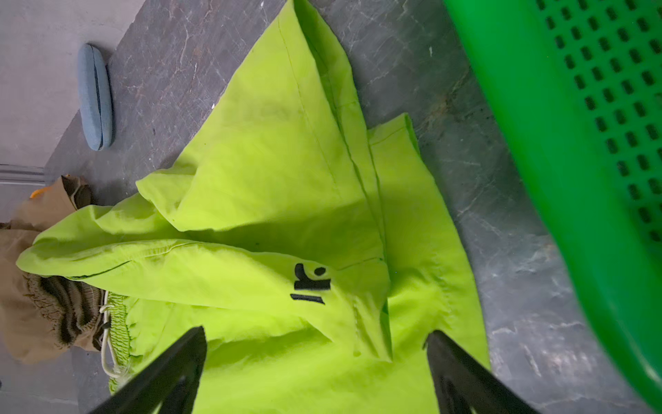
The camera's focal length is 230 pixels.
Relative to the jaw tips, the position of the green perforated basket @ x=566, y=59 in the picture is higher.
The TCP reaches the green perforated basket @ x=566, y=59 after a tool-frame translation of 5.4 inches right, 3.8 inches up and 3.3 inches forward.
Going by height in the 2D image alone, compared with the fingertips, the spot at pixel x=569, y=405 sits lower.
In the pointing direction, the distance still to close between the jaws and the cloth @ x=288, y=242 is 4.1 inches.
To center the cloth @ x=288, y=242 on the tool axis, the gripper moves 0.9 inches left and 1.1 inches down.
